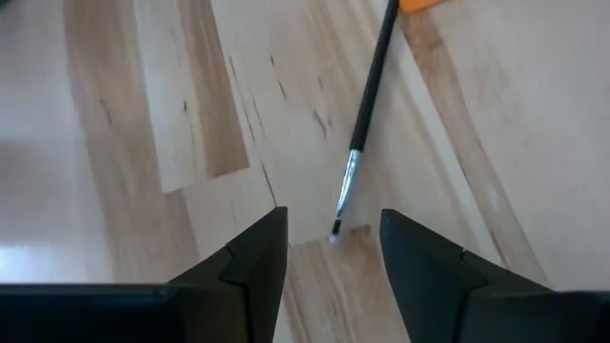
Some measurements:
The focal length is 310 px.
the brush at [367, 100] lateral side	Right
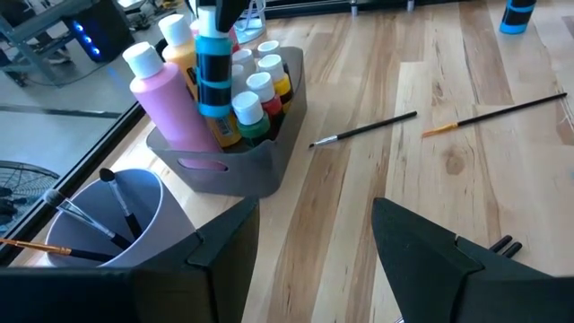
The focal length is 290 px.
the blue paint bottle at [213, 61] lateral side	Left
